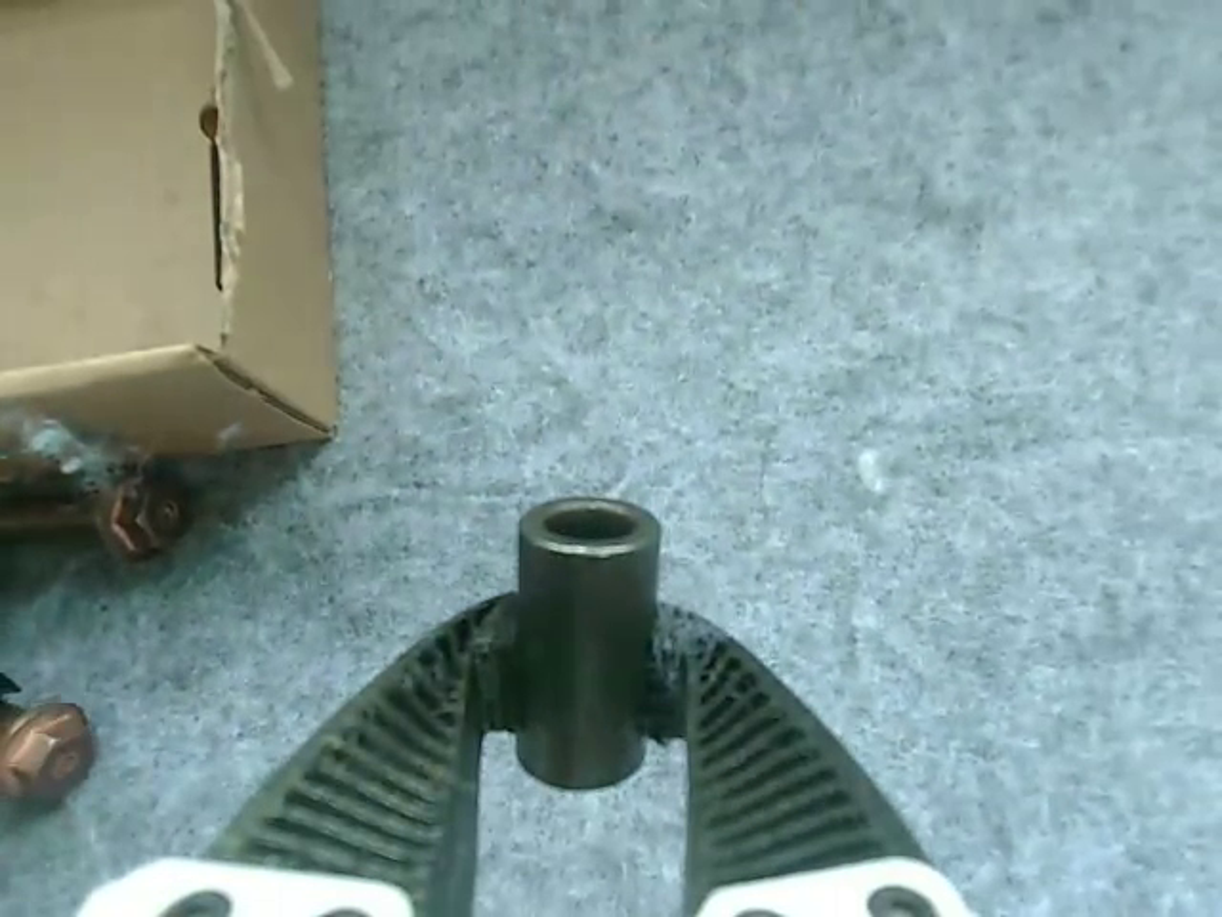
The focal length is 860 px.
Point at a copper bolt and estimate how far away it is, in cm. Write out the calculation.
Location: (48, 749)
Endpoints: (47, 705), (47, 799)
Size in the image = 799 - 705 = 94 px
Physical size: about 2.0 cm
Depth = focal length * physical size / size in the image = 860 * 2.0 / 94 = 18.3 cm
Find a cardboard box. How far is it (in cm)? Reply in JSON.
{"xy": [167, 272], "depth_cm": 21.0}
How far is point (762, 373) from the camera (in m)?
0.190
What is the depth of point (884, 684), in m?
0.173
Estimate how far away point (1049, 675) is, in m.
0.170
